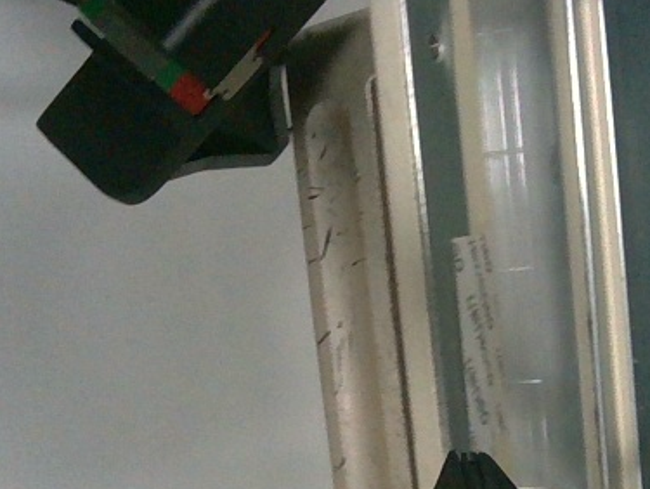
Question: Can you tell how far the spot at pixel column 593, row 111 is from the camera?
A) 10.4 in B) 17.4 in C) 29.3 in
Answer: A) 10.4 in

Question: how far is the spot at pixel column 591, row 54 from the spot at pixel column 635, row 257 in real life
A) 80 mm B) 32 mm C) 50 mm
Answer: A) 80 mm

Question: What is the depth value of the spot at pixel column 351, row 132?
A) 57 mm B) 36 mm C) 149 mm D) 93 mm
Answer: C) 149 mm

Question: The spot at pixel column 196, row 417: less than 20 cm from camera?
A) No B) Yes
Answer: A) No

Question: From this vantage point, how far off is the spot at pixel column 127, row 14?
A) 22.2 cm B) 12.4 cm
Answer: B) 12.4 cm

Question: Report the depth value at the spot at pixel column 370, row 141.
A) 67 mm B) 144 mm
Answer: B) 144 mm

